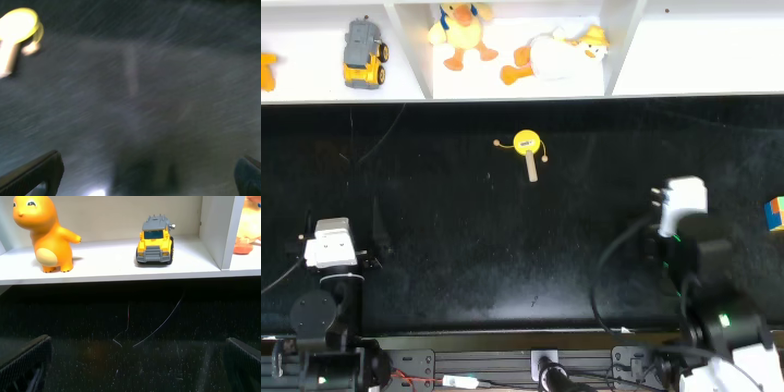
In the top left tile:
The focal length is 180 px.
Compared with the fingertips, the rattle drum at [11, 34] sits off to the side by 18.9 cm to the left.
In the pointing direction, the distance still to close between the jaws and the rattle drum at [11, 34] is 17.8 cm.
